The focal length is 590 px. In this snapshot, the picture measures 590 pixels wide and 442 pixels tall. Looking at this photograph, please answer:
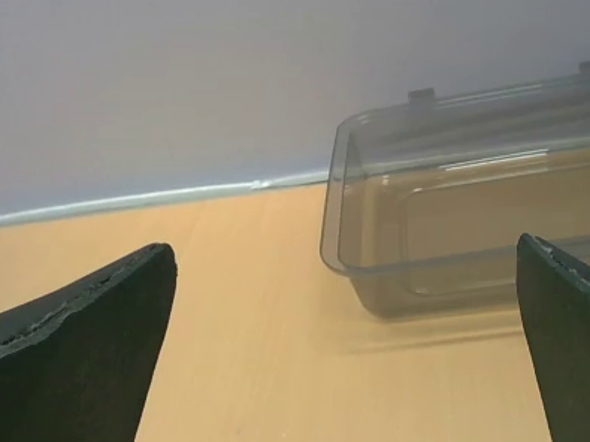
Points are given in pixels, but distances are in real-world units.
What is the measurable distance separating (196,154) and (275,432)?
439 millimetres

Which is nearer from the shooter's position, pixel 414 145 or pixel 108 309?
pixel 108 309

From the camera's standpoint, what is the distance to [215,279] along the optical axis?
2.206 feet

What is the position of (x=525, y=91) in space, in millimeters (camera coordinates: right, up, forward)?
(267, 150, 652)

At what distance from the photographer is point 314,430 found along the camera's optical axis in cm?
47.7

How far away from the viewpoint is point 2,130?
33.69 inches

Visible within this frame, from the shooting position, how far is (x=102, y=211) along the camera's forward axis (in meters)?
0.88

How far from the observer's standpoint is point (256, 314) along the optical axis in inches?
23.99

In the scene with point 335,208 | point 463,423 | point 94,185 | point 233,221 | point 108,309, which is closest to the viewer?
point 108,309

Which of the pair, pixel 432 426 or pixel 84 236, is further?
pixel 84 236

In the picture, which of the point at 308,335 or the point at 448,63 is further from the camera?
the point at 448,63

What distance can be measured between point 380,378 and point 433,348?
0.176 feet

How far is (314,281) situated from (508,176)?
0.26 meters

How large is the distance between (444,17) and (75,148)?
20.97 inches

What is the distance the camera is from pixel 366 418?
47.2 centimetres

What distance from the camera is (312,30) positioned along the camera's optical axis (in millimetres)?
686

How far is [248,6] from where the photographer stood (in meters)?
0.68

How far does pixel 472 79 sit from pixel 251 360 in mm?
410

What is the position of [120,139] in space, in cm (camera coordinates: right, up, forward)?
(-23.6, 11.2, 83.0)

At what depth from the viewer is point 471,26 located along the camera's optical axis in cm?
64.7

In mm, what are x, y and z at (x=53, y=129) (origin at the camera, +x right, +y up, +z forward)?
(-328, 127, 839)

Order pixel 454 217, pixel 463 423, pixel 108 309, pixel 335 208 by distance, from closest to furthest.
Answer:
pixel 108 309 → pixel 463 423 → pixel 335 208 → pixel 454 217

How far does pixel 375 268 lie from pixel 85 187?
1.821 feet
